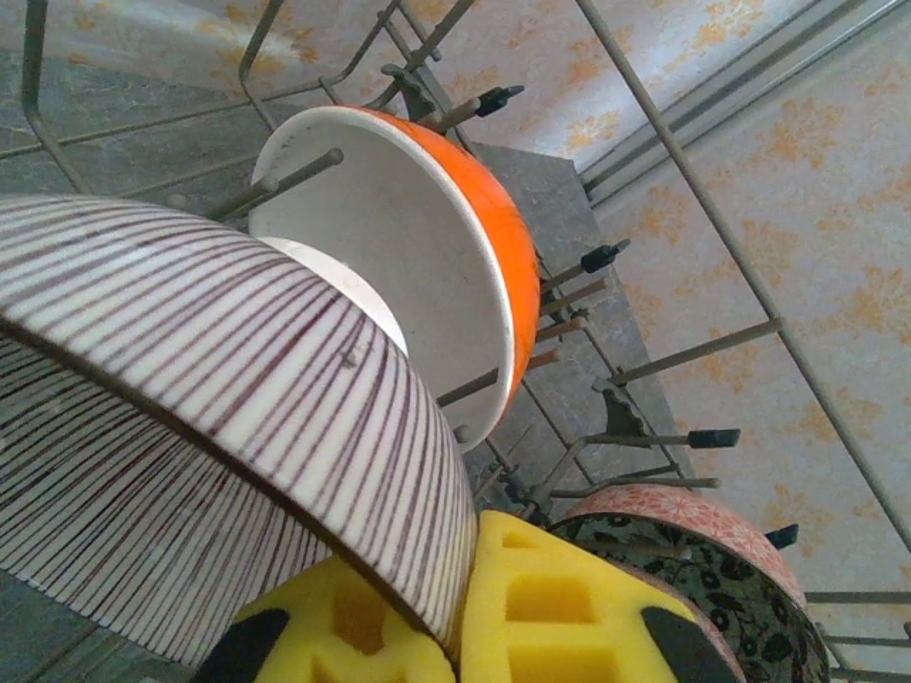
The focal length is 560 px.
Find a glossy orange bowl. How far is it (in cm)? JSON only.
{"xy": [409, 212], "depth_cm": 15.6}
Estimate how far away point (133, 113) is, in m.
0.26
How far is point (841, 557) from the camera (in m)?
0.43
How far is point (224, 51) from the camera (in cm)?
27.2
